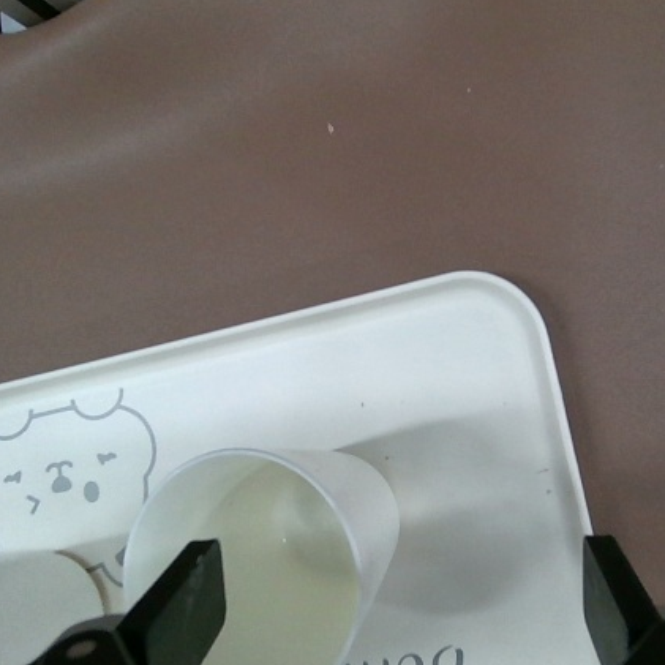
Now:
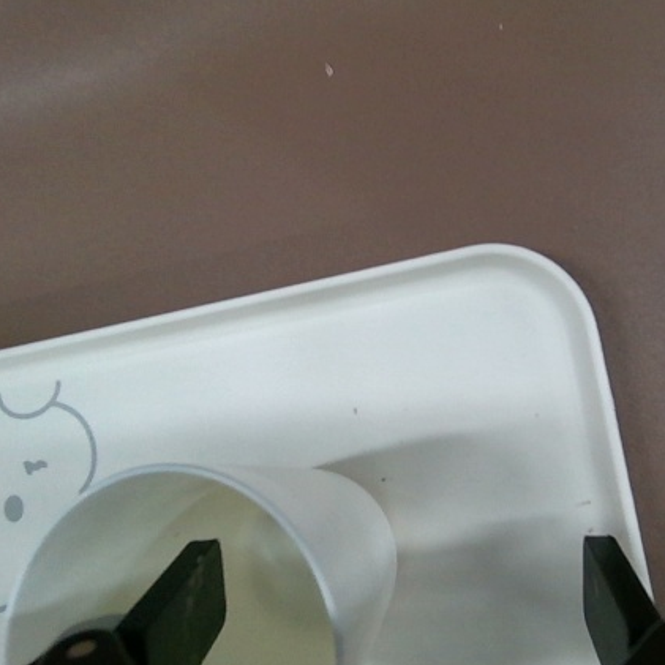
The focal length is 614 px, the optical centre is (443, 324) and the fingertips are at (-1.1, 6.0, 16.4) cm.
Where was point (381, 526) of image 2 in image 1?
[387, 494]
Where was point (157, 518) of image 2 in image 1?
[217, 492]
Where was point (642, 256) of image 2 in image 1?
[584, 275]
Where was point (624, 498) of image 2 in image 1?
[571, 466]
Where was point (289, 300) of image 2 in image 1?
[306, 319]
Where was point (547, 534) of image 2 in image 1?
[516, 495]
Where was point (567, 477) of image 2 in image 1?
[529, 452]
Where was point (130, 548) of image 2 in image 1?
[197, 517]
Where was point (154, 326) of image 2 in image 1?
[196, 343]
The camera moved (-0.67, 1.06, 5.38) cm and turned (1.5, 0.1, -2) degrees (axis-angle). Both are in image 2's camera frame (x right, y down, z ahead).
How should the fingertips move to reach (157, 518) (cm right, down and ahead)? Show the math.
In image 1: (217, 492)
Lens distortion: small
Without the rotation = (217, 492) rotated by (-1.5, -0.1, 2) degrees = (208, 501)
Disparity in x = 208 - 157 = 51 px
Pixels from centre = 208 - 443 = -235 px
Depth = (focal length × move right - pixels from centre × move ahead) / disparity = (614 × (-0.67) - (-235) × 5.38) / 51 = (-411.38 - (-1264.3)) / 51 = 852.92 / 51 = 16.7 cm
Right of the camera = (x - centre x) × depth / focal length = (157 - 443) × 16.7 / 614 = -7.8 cm
Down from the camera = (y - centre y) × depth / focal length = (518 - 324) × 16.7 / 614 = 5.3 cm
From the fingertips = (right, down, depth) - fingertips = (-7.8, 5.3, 16.7) - (-1.1, 6.0, 16.4) = (-6.7, -0.7, 0.3) cm
Would the fingertips close on that exact spot? no
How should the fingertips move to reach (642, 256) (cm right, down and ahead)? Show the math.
In image 1: (584, 275)
Lens distortion: small
Without the rotation = (584, 275) rotated by (-1.5, -0.1, 2) degrees = (584, 296)
Disparity in x = 584 - 642 = -58 px
Pixels from centre = 584 - 443 = 141 px
Depth = (focal length × move right - pixels from centre × move ahead) / disparity = (614 × (-0.67) - 141 × 5.38) / (-58) = (-411.38 - 758.58) / (-58) = -1169.96 / (-58) = 20.2 cm
Right of the camera = (x - centre x) × depth / focal length = (642 - 443) × 20.2 / 614 = 6.5 cm
Down from the camera = (y - centre y) × depth / focal length = (256 - 324) × 20.2 / 614 = -2.2 cm
From the fingertips = (right, down, depth) - fingertips = (6.5, -2.2, 20.2) - (-1.1, 6.0, 16.4) = (7.6, -8.2, 3.8) cm
Would the fingertips close on that exact spot? no
